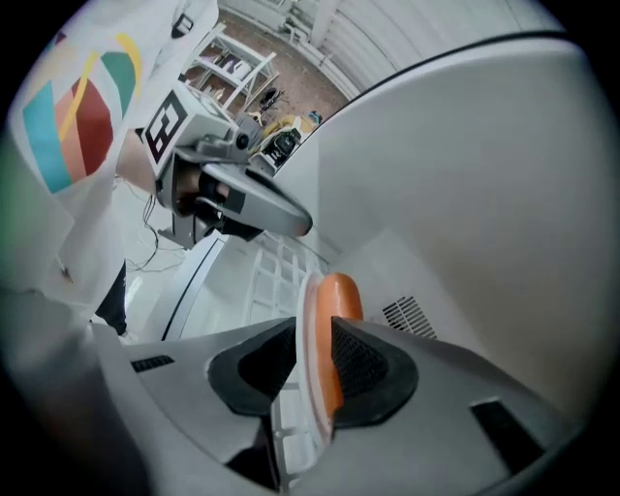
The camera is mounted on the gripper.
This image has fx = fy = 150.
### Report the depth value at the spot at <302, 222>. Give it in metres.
0.140 m

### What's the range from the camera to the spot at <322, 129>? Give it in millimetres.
166 mm

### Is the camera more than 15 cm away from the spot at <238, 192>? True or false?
false

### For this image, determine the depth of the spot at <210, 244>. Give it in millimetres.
492 mm

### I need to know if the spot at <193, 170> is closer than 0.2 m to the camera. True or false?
true

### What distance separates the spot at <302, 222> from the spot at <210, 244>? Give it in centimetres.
51.9 cm

